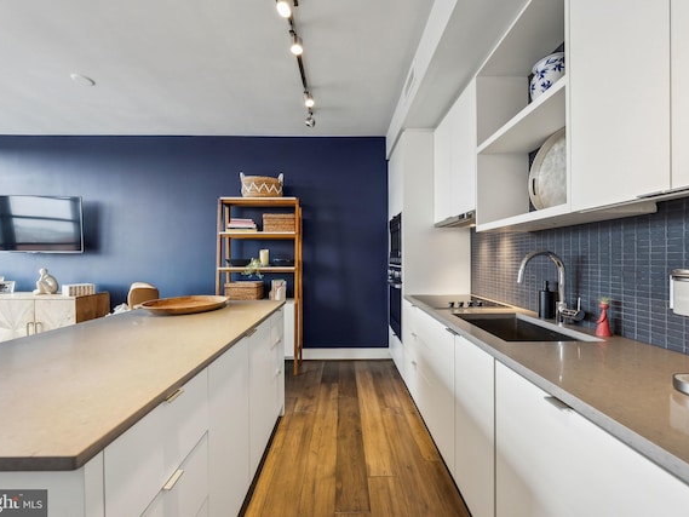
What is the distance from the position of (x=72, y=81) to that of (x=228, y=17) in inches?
70.2

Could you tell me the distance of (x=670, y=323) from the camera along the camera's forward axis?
42.5 inches

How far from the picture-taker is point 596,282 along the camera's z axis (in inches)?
56.0

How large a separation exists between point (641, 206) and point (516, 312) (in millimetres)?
937

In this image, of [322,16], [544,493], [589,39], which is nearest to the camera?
[544,493]

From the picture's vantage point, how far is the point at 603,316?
4.23ft

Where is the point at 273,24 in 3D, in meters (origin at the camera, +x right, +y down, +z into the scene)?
(-0.46, -1.51, 2.13)

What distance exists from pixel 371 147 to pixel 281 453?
10.7 feet

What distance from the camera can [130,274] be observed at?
403cm

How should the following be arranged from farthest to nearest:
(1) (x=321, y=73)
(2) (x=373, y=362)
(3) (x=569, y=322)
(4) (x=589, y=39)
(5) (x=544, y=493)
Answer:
1. (2) (x=373, y=362)
2. (1) (x=321, y=73)
3. (3) (x=569, y=322)
4. (4) (x=589, y=39)
5. (5) (x=544, y=493)

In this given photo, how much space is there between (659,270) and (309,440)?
204 centimetres

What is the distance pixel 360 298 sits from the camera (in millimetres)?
3946

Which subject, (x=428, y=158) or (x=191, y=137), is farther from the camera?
(x=191, y=137)

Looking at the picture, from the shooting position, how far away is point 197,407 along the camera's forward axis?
3.34 ft

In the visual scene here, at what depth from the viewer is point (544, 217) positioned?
1.29m

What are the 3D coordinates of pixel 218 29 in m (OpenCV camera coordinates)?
(-0.83, -1.51, 2.18)

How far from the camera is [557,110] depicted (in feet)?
4.38

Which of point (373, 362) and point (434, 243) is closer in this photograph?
point (434, 243)

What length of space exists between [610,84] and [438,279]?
2.07 meters

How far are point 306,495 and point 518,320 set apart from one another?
145cm

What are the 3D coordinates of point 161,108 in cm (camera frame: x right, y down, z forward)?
(-181, -149, 330)

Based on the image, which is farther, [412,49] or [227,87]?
[227,87]

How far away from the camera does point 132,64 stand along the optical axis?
2597 millimetres
